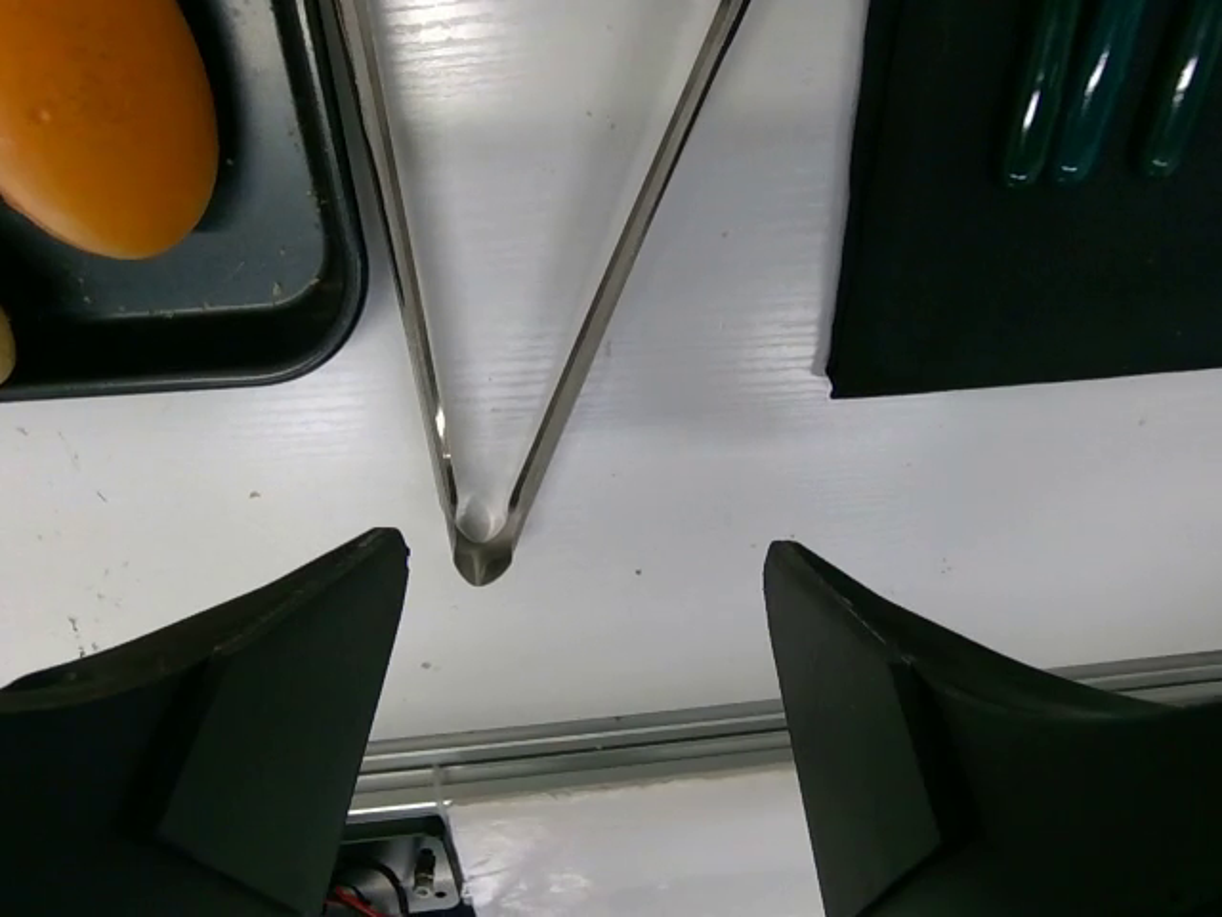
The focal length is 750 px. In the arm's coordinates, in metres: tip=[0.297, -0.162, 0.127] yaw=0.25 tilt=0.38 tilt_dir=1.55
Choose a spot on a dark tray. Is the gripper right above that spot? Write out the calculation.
Dark tray: pixel (289, 325)
Spot straight below the gripper: (557, 344)
Offset right in the picture: about -0.083 m
Offset up in the picture: about 0.012 m
Picture right, in the arm's axes = (cos(yaw), sin(yaw)) = (cos(0.25), sin(0.25)) = (0.969, 0.247)
Picture up, in the arm's axes = (-sin(yaw), cos(yaw)) = (-0.247, 0.969)
Move = offset right * picture right + offset up * picture up = -0.083 * (0.969, 0.247) + 0.012 * (-0.247, 0.969) = (-0.083, -0.009) m
New position = tip + move = (0.297, -0.162) + (-0.083, -0.009) = (0.214, -0.171) m
Distance to move = sqrt((-0.083)^2 + (-0.009)^2) = 0.083 m
Lined up (within 0.02 m)? 0.083 >= 0.02, so no
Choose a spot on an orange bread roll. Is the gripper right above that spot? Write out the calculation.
Orange bread roll: pixel (96, 115)
Spot straight below the gripper: (557, 344)
Offset right in the picture: about -0.103 m
Offset up in the picture: about 0.074 m
Picture right, in the arm's axes = (cos(yaw), sin(yaw)) = (cos(0.25), sin(0.25)) = (0.969, 0.247)
Picture up, in the arm's axes = (-sin(yaw), cos(yaw)) = (-0.247, 0.969)
Move = offset right * picture right + offset up * picture up = -0.103 * (0.969, 0.247) + 0.074 * (-0.247, 0.969) = (-0.118, 0.046) m
New position = tip + move = (0.297, -0.162) + (-0.118, 0.046) = (0.179, -0.116) m
Distance to move = sqrt((-0.118)^2 + 0.046^2) = 0.127 m
Lined up (within 0.02 m)? 0.127 >= 0.02, so no
